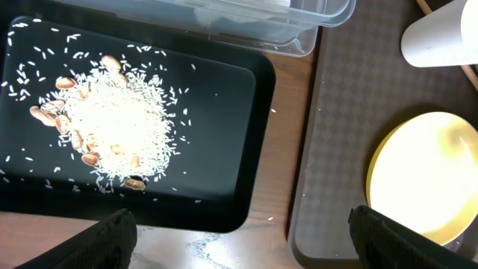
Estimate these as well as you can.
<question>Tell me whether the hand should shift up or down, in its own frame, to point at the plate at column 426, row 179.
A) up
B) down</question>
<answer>B)</answer>
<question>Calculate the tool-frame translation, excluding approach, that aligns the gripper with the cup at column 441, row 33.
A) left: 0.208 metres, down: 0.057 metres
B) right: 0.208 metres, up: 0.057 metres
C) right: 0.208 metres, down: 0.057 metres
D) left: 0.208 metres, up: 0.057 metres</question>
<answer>B)</answer>
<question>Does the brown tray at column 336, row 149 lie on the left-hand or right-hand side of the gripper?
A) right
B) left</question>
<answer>A)</answer>
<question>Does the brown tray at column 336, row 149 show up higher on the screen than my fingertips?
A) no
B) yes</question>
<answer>B)</answer>
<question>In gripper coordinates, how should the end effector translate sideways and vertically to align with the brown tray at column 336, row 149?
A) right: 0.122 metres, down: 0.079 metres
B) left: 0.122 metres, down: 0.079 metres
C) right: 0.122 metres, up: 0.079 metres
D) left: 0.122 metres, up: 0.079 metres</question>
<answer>A)</answer>
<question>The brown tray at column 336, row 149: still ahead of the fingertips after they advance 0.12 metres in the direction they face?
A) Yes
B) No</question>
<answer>A)</answer>
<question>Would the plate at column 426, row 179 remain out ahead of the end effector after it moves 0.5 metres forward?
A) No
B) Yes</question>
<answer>A)</answer>
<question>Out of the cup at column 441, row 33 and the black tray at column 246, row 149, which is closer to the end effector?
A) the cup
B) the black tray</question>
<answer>B)</answer>
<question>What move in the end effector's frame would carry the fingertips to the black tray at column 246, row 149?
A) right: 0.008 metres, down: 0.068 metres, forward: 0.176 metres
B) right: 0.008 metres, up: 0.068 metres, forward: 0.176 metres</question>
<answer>A)</answer>
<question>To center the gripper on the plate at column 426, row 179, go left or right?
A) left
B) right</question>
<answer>B)</answer>
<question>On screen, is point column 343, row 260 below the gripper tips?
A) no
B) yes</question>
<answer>B)</answer>
